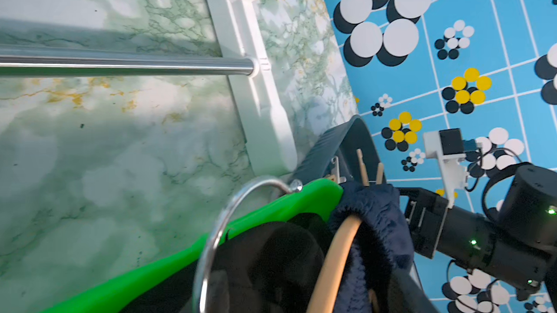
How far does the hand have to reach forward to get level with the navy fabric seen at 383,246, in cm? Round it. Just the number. 8
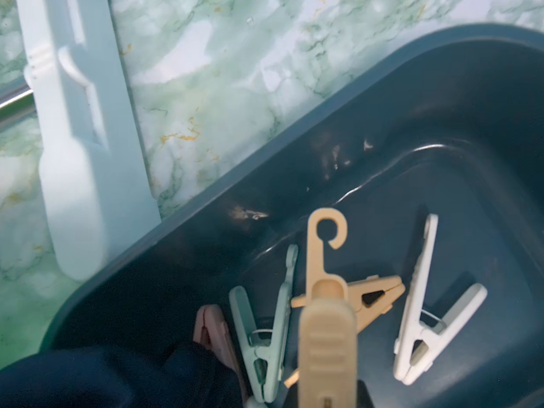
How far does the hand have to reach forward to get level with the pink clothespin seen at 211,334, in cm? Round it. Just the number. 5
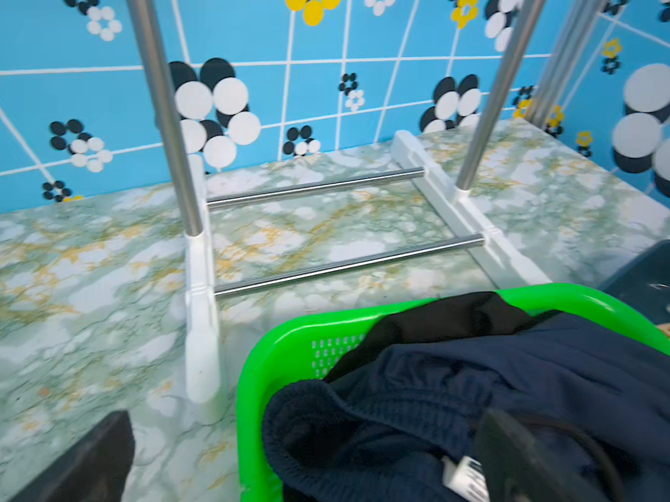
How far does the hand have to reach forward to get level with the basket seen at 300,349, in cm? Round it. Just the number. 18
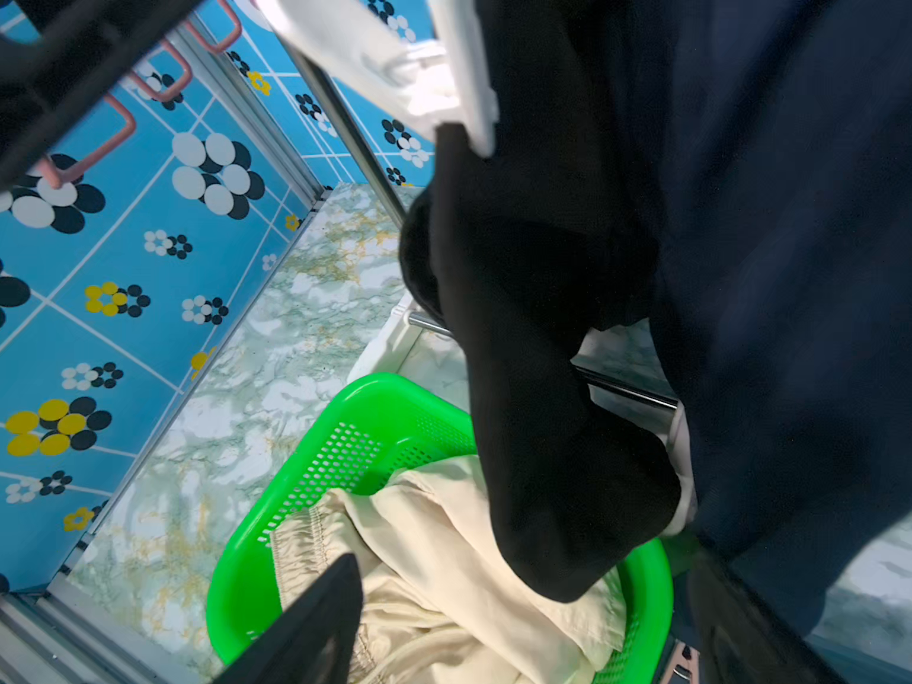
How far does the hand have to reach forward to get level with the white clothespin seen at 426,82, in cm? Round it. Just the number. 3
